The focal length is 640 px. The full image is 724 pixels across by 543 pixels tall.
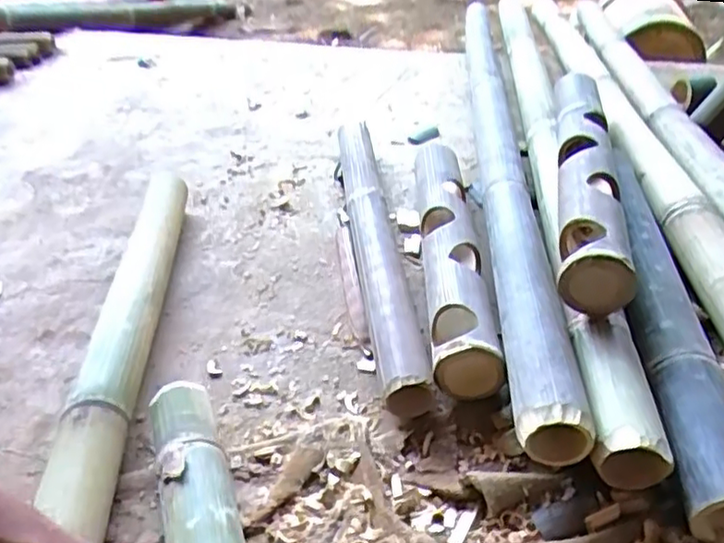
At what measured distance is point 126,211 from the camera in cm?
101.1

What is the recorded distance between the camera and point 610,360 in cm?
62.4

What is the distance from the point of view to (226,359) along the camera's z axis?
75.3 centimetres

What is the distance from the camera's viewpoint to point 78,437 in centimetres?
59.1

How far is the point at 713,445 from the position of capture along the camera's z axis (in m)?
0.538

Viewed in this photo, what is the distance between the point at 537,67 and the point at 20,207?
1093 mm

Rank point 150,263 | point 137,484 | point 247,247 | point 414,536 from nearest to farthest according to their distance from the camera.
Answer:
point 414,536 < point 137,484 < point 150,263 < point 247,247

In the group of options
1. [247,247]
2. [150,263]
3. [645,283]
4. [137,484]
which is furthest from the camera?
[247,247]

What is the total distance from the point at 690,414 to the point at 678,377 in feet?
0.149

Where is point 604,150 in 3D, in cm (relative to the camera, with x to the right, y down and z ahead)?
(31.7, -15.9, 83.7)

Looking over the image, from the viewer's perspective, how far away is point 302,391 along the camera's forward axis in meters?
0.712

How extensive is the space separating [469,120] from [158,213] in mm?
639

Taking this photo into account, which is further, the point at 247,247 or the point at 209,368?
the point at 247,247

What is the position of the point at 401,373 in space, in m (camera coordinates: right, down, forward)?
(0.041, 0.106, 0.667)

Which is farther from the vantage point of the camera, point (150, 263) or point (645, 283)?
point (150, 263)

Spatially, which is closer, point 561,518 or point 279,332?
point 561,518

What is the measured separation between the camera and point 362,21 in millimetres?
2194

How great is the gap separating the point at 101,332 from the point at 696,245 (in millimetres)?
736

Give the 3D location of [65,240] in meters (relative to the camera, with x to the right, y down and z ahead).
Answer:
(-0.448, -0.047, 0.967)

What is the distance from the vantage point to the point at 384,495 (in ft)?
1.982

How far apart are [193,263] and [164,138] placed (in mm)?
368

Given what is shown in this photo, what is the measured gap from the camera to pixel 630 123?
108.2 centimetres

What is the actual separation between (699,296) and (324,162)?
0.653 metres
